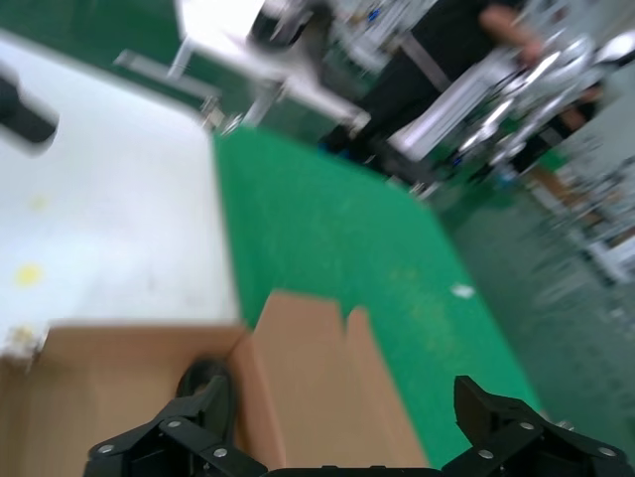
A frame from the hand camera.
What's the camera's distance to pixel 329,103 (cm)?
114.8 cm
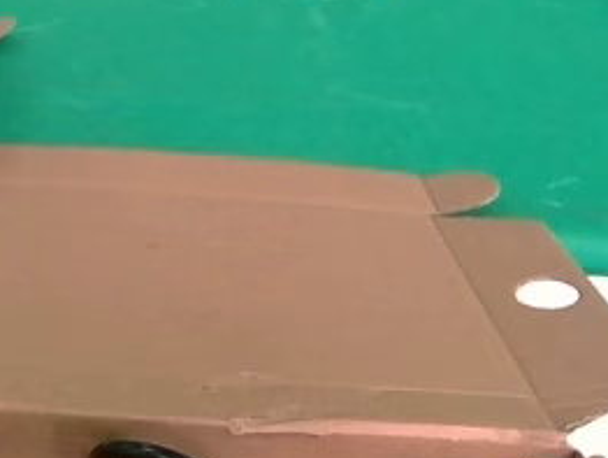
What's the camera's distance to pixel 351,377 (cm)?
34.4 cm
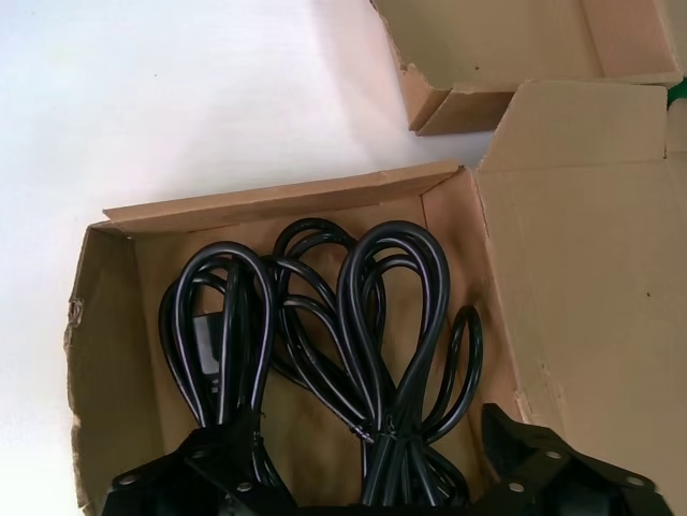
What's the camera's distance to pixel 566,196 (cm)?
25.0 cm
